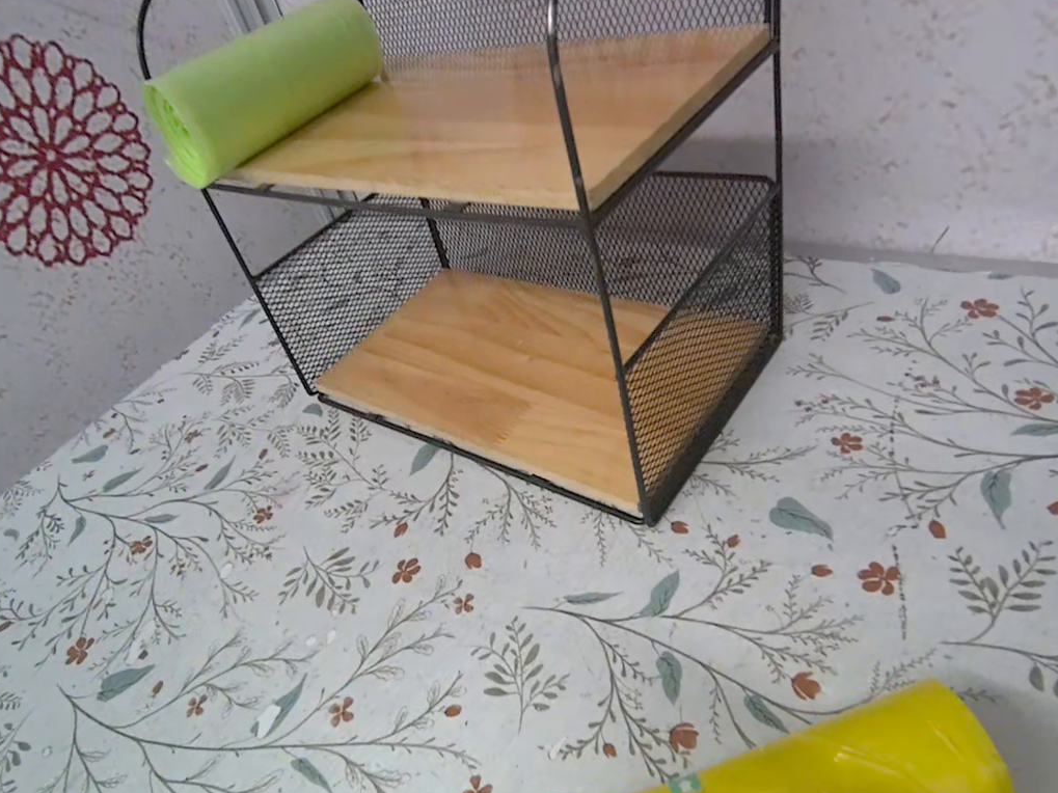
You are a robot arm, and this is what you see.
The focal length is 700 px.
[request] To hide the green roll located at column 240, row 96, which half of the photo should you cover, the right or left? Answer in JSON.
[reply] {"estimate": "left"}
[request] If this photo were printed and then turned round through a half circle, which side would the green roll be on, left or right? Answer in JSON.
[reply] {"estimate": "right"}
